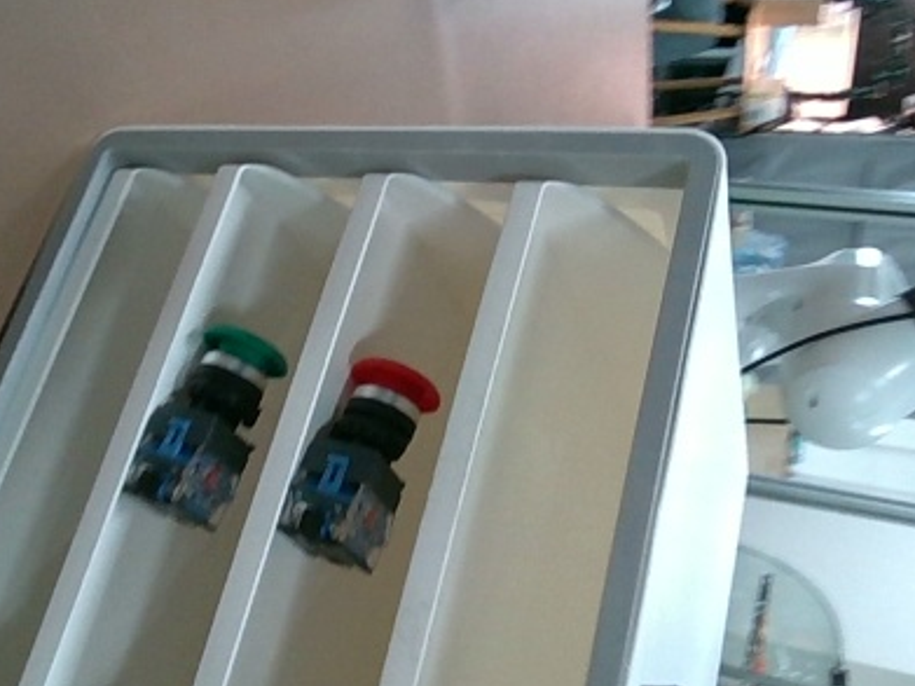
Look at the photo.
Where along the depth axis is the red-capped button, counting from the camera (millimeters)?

336 mm

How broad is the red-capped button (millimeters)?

35 mm

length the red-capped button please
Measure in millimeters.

79 mm

